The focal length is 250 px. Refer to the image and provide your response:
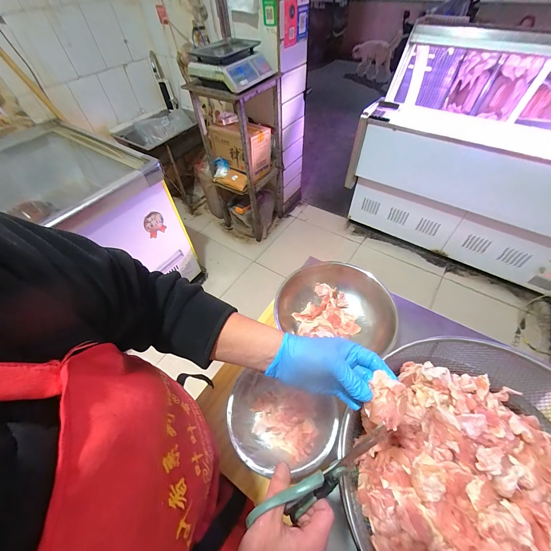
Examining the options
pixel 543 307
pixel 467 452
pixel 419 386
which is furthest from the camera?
pixel 543 307

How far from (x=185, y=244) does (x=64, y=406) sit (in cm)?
138.5

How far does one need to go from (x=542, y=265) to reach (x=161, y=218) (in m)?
2.103

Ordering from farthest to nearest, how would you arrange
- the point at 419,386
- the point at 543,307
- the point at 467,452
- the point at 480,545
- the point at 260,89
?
the point at 543,307, the point at 260,89, the point at 419,386, the point at 467,452, the point at 480,545

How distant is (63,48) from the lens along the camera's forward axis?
1353 mm

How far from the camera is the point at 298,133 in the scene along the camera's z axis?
5.865ft

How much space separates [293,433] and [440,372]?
301 mm

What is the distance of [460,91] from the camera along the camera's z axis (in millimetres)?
1871

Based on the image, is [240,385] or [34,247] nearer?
[34,247]

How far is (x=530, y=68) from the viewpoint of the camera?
160.5 cm

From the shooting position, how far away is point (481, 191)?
142.4 centimetres

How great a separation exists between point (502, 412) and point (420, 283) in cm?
143.9

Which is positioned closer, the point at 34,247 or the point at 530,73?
the point at 34,247

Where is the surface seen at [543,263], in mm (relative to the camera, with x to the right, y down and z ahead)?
(1510, -70, 1409)

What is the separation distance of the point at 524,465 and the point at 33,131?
2197 millimetres

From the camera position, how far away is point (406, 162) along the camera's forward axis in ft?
4.996

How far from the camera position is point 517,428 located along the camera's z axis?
40.3 centimetres

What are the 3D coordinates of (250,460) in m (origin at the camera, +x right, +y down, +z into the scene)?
(-0.042, 0.319, 0.433)

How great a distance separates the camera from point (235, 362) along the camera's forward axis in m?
0.350

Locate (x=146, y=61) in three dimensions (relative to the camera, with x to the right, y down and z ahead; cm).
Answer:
(-78.5, -130.8, 152.8)

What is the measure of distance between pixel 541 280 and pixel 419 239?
67.8 cm

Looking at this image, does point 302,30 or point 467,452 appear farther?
point 302,30

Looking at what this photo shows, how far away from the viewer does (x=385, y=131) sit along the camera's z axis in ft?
4.682
